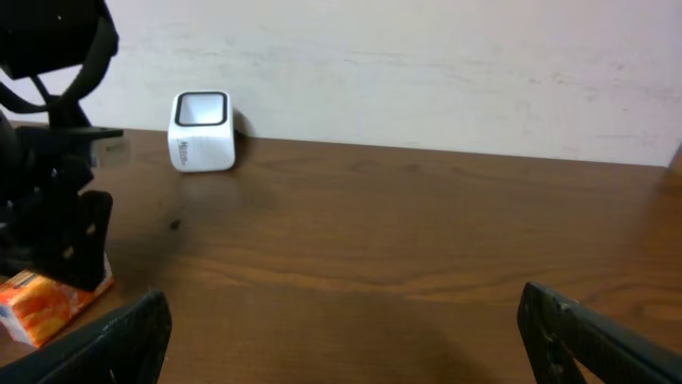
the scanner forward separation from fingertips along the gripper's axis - 39.3 centimetres
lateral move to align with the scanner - 18.7 centimetres left
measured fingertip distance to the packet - 27.4 centimetres
